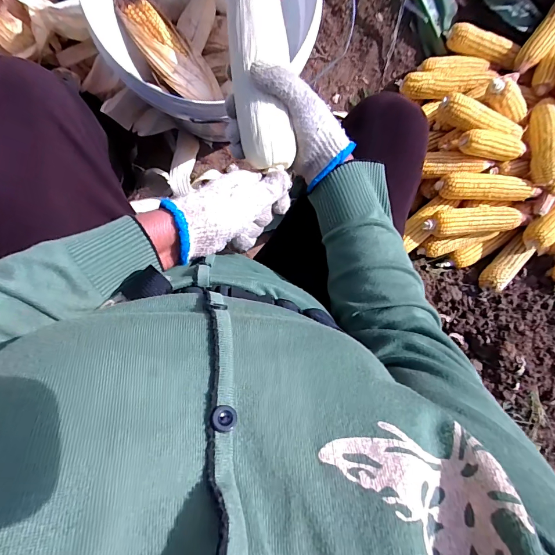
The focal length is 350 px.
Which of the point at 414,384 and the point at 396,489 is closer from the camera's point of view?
the point at 396,489

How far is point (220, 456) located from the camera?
0.527 ft

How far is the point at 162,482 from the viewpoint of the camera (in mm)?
146

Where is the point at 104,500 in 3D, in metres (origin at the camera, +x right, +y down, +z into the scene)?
(-0.065, 0.083, 0.129)

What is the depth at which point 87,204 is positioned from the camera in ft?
1.311

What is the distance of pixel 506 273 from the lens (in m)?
0.770

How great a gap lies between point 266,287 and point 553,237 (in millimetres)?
737

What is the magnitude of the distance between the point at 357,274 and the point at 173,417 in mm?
228

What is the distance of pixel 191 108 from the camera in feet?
1.613

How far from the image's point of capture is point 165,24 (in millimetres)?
558

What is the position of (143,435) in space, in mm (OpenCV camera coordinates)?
(-59, 69, 152)

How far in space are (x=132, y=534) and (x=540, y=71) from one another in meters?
1.046

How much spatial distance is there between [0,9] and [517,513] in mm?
867

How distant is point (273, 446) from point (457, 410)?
13.6cm

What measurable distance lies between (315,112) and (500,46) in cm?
74.3

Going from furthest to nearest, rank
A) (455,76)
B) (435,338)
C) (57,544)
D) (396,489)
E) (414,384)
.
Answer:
(455,76) → (435,338) → (414,384) → (396,489) → (57,544)

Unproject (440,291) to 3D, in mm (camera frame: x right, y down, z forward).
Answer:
(372, 32, 791)

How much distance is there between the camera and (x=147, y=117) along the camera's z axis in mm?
743

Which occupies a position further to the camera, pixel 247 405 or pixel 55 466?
pixel 247 405

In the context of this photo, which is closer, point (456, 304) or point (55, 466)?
point (55, 466)

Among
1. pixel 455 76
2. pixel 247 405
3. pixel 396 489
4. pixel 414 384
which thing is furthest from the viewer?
pixel 455 76

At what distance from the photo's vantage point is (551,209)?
746mm

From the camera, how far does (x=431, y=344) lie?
0.966ft
